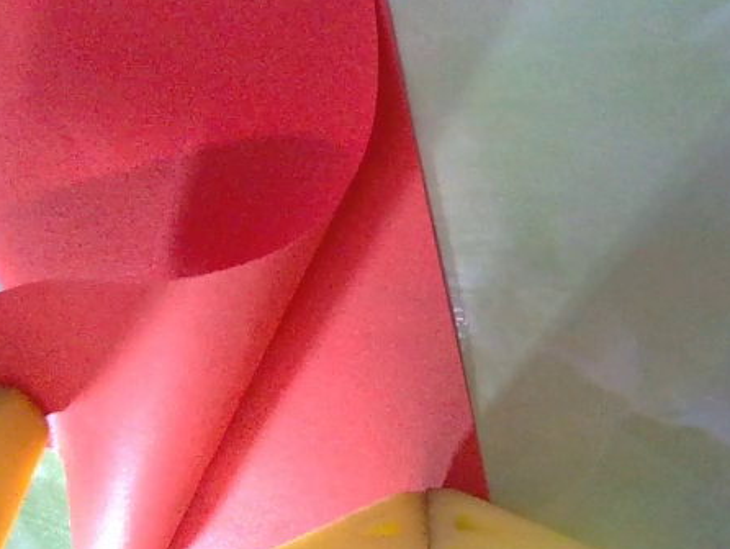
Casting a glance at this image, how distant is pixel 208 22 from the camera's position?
8.4cm

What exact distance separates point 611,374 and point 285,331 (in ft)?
0.151

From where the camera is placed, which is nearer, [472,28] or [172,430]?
[472,28]

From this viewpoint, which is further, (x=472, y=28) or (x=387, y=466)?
(x=387, y=466)

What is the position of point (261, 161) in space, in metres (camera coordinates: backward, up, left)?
(-0.087, 0.015, 0.014)

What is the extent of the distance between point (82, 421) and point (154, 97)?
0.188 ft

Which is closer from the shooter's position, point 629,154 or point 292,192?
point 629,154

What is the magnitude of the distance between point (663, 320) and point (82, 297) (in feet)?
0.264

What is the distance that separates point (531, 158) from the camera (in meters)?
0.069

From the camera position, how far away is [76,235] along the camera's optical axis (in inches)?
4.55

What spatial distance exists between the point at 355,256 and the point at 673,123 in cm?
4.1

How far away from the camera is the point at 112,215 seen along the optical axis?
0.108 metres

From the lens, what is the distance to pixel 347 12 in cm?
7.3

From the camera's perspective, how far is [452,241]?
77mm

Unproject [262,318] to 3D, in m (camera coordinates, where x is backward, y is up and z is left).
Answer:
(-0.094, -0.006, 0.015)

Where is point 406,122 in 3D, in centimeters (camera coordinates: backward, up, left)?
(-7.4, 1.8, -0.5)

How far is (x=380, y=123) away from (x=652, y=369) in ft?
0.139

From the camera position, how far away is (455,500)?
85 millimetres

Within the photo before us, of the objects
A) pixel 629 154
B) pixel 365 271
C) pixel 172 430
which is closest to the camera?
pixel 629 154

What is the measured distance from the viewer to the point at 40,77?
0.106 m

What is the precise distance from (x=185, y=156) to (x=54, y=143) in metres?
0.030

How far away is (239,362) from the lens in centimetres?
9.8

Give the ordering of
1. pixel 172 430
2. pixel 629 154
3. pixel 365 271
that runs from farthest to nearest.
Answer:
1. pixel 172 430
2. pixel 365 271
3. pixel 629 154
